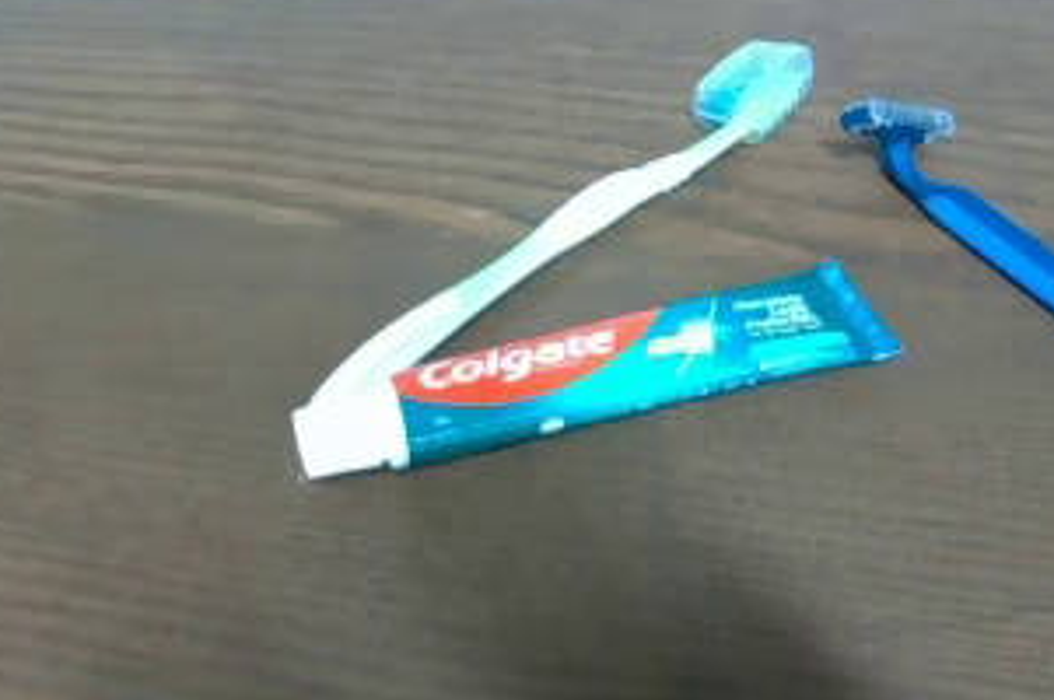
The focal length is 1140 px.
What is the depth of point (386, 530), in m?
0.256
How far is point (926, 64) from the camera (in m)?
0.362
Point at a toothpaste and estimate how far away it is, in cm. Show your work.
Position in the image: (772, 330)
Endpoints: (300, 439), (866, 308)
Apparent size = sqrt((866 - 300)^2 + (439 - 308)^2) = 581 px
Actual size ≈ 14.2 cm
Distance from the camera = focal length * actual size / apparent size = 1140 * 14.2 / 581 = 27.9 cm
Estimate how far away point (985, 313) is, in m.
0.292
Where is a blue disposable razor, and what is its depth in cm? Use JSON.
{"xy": [905, 124], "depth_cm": 32.4}
